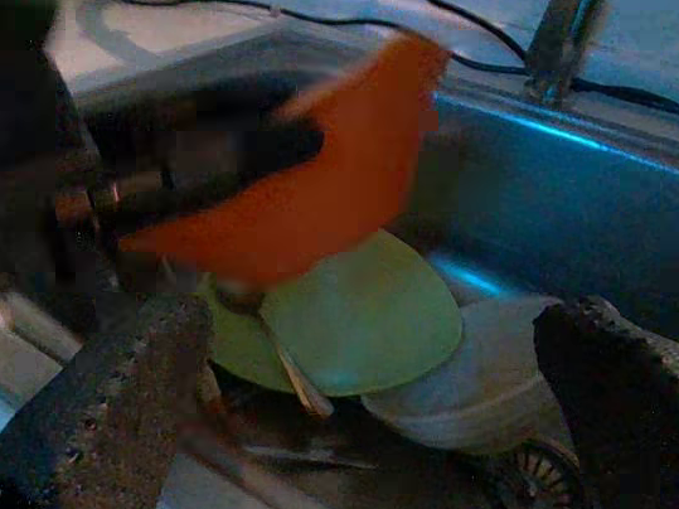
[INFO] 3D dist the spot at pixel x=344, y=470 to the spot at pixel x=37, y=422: 33.1 centimetres
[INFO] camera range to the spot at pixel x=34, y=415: 6.2 centimetres
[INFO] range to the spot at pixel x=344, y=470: 35.9 centimetres
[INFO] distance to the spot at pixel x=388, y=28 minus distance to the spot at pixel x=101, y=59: 9.1 centimetres
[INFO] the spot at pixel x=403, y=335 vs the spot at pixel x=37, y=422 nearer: The spot at pixel x=37, y=422
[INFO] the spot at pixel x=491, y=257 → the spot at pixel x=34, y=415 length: 43.1 centimetres
